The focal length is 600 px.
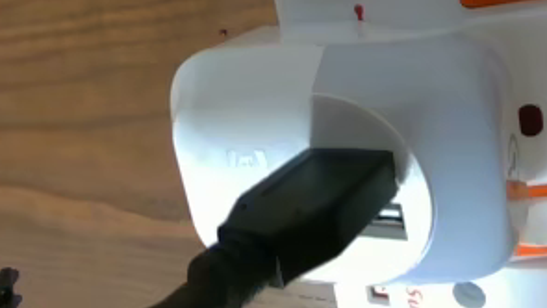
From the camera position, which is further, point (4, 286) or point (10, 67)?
point (10, 67)

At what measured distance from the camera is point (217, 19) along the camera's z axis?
0.18 m

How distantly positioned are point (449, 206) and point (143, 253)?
16.3 centimetres

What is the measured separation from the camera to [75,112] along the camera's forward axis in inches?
8.93

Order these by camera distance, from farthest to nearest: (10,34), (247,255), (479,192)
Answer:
1. (10,34)
2. (479,192)
3. (247,255)

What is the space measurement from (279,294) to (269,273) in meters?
0.14

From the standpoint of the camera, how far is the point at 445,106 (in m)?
0.09

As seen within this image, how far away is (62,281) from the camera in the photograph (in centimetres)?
27.5

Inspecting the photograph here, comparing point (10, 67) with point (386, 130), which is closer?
point (386, 130)

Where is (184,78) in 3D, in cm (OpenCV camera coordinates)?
(-1.8, -1.5, 12.0)

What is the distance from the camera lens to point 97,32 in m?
0.20

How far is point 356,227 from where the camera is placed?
87 millimetres

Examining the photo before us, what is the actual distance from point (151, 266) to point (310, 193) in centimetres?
16.6

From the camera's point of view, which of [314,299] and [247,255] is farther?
[314,299]

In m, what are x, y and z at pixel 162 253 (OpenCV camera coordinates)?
(-0.041, 0.036, 0.232)

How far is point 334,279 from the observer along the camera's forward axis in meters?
0.11

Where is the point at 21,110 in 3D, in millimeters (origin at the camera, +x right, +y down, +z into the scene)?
(-101, -18, 243)

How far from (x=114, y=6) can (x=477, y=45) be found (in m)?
0.13

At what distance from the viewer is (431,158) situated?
9.5 cm

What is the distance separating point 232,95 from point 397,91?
0.101 ft

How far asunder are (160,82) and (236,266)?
0.13 metres

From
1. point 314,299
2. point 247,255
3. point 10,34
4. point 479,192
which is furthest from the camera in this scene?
point 10,34

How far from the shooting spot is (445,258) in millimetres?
103
